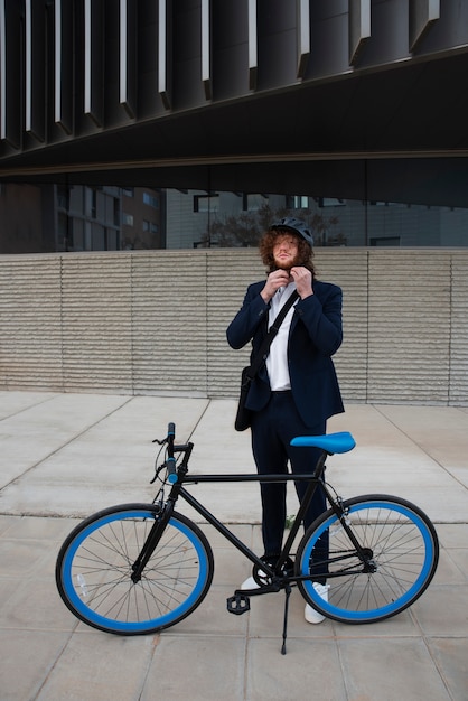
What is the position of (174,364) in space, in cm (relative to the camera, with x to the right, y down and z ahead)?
(-97, 23, 859)

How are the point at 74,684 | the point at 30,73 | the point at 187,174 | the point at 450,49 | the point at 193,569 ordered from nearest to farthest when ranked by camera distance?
1. the point at 74,684
2. the point at 193,569
3. the point at 450,49
4. the point at 30,73
5. the point at 187,174

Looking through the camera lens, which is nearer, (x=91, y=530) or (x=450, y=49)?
(x=91, y=530)

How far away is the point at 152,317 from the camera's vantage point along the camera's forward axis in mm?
8633

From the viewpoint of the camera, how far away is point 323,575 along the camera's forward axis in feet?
7.71

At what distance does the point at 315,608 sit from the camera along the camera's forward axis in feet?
8.08

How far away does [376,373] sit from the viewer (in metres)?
8.17

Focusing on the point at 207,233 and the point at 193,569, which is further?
the point at 207,233

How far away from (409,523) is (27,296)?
8080 millimetres

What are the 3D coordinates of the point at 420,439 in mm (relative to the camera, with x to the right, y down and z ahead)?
(2110, 1007, 6023)

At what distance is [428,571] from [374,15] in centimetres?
601

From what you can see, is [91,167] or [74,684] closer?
[74,684]

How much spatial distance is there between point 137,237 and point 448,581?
752 centimetres

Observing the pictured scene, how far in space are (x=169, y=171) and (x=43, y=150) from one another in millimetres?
2093

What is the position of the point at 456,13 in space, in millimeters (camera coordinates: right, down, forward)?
(2398, -3630, 5742)

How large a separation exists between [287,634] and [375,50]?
6.07 m

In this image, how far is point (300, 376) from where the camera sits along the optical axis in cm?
251

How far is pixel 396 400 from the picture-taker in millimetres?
8141

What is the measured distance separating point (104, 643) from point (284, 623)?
807 millimetres

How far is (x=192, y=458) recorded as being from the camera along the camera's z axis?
5188 millimetres

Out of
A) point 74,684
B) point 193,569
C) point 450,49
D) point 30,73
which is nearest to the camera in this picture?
point 74,684

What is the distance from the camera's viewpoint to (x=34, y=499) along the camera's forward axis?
13.3 feet

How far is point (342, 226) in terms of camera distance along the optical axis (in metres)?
8.55
